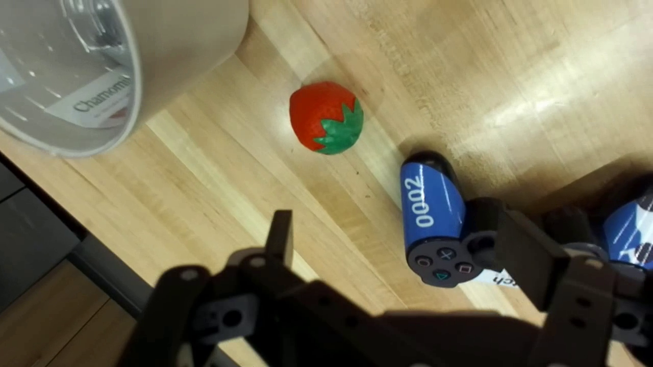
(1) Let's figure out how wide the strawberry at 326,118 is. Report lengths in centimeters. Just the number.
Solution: 4
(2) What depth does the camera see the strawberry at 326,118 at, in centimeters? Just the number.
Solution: 21
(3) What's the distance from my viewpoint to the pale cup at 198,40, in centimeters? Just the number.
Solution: 17
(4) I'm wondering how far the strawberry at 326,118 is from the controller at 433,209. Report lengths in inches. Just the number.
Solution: 3
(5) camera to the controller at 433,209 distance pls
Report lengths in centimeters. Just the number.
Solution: 23
